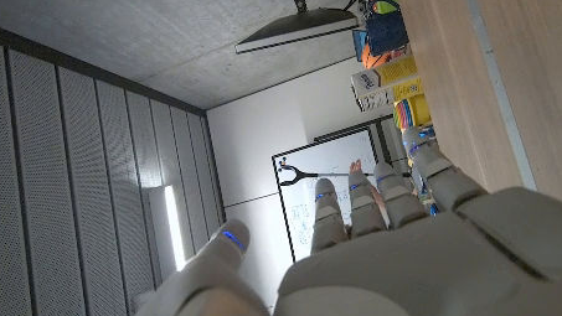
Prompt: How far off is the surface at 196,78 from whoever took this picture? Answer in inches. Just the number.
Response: 84.6

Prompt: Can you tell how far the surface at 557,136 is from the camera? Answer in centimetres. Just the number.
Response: 16.6

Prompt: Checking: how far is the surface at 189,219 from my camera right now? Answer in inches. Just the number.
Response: 85.1

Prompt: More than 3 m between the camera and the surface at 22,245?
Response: no

